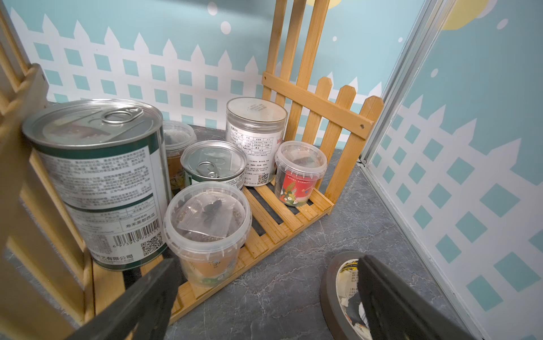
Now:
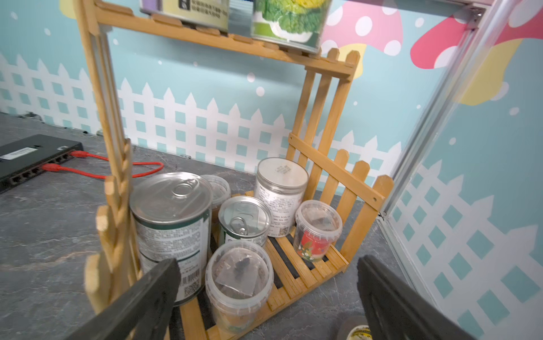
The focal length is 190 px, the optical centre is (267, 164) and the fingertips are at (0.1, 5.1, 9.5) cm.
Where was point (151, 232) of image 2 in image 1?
[65, 165]
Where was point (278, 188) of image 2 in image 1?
[252, 125]
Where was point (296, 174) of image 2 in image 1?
[273, 111]
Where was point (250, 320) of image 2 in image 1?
[227, 268]
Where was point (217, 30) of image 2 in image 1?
out of view
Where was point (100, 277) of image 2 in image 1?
out of view
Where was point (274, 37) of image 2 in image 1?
out of view
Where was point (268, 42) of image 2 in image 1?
out of view
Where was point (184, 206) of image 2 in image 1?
[117, 132]
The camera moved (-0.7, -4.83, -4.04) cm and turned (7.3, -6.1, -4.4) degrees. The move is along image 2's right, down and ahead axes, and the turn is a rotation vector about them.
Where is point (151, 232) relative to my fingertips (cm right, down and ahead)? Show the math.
Same point in image 1: (65, 165)
Lens distortion: small, but non-square pixels can throw off triangulation
Estimated depth ~ 16.5 cm
Right of the camera ~ -10.1 cm
Down from the camera ~ 5.5 cm
From the fingertips = (right, down, depth) - fingertips = (-10.1, 5.5, 16.5) - (0.1, 5.1, 9.5) = (-10.2, 0.4, 7.0) cm
Between the fingers? no
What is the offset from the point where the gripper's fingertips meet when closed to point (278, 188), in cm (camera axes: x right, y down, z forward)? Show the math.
Same point in image 1: (252, 125)
Lens distortion: small, but non-square pixels can throw off triangulation
Estimated depth ~ 28.8 cm
Right of the camera ~ 1.6 cm
Down from the camera ~ 3.4 cm
From the fingertips = (right, down, depth) - fingertips = (1.6, 3.4, 28.8) - (0.1, 5.1, 9.5) = (1.5, -1.7, 19.3) cm
Between the fingers? no
